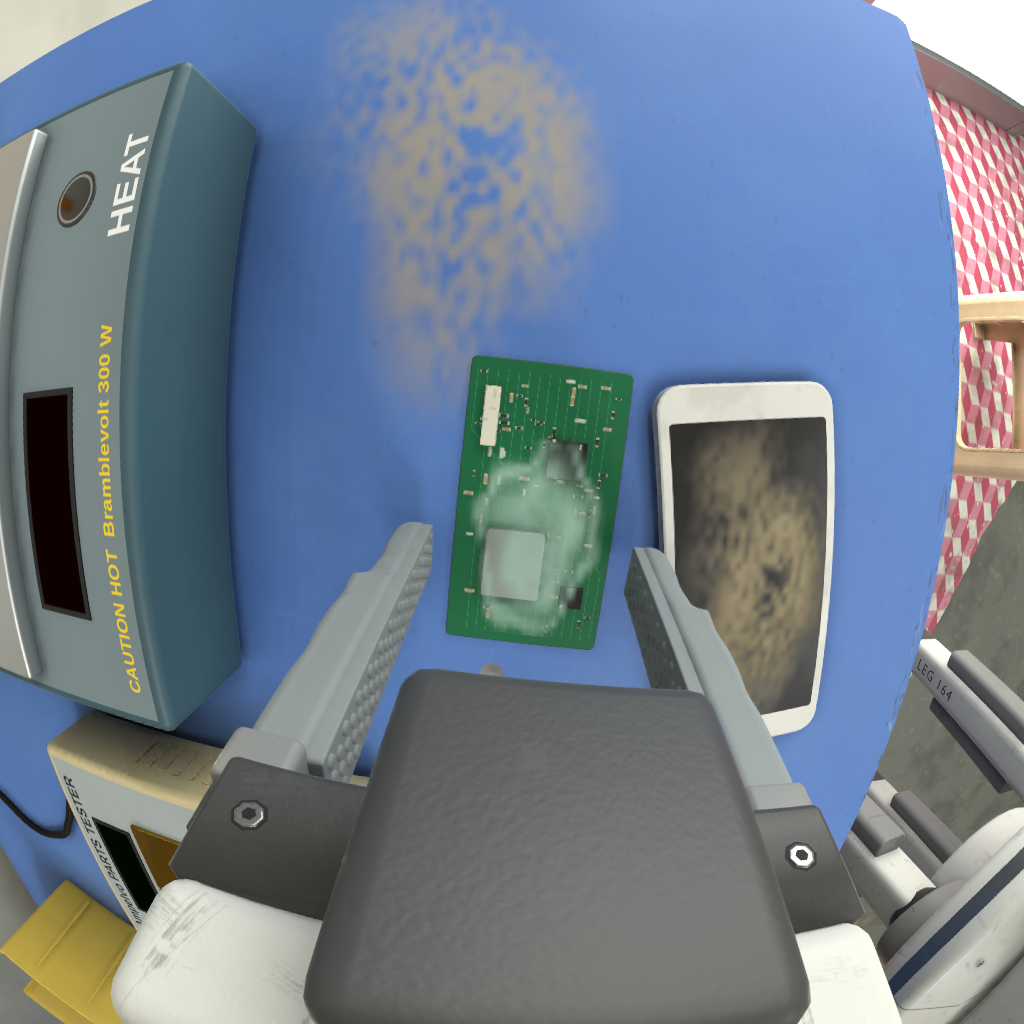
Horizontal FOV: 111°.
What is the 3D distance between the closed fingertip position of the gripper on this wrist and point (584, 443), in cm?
4.3

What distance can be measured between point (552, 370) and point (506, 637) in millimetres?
96

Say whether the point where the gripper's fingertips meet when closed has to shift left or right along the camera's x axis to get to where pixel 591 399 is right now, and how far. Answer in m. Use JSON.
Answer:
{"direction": "right", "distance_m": 0.021}

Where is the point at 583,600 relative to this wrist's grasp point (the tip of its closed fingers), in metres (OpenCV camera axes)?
(0.020, 0.016, 0.018)

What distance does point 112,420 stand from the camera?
11.9 cm

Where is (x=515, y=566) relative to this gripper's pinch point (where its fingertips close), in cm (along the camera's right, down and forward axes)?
(-0.5, 0.4, 1.3)

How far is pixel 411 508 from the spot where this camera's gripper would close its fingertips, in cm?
4.7

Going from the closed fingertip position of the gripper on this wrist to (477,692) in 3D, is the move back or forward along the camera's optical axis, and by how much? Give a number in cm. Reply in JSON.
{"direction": "back", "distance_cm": 12.2}

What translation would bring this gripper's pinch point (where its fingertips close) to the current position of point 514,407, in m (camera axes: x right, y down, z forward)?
(-0.005, -0.050, 0.006)

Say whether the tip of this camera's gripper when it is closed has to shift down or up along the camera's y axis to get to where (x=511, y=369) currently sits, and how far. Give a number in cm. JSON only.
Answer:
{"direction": "up", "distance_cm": 6.3}

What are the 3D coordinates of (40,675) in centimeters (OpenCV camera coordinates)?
(-17.9, 6.2, 13.7)

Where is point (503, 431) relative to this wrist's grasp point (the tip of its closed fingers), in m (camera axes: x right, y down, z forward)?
(-0.009, -0.042, 0.008)

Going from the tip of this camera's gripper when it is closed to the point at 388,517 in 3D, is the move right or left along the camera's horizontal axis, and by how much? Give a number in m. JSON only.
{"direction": "left", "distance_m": 0.050}

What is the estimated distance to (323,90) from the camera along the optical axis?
153mm

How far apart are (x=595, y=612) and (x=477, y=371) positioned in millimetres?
94

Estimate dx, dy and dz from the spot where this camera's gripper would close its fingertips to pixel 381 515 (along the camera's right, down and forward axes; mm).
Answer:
(-52, -14, 15)

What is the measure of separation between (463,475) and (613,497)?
0.05 meters

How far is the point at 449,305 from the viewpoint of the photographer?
6.67 inches

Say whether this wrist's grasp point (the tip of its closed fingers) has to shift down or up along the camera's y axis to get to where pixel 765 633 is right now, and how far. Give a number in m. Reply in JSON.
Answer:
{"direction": "down", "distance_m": 0.030}

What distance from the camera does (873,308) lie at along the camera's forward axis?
16.3 centimetres
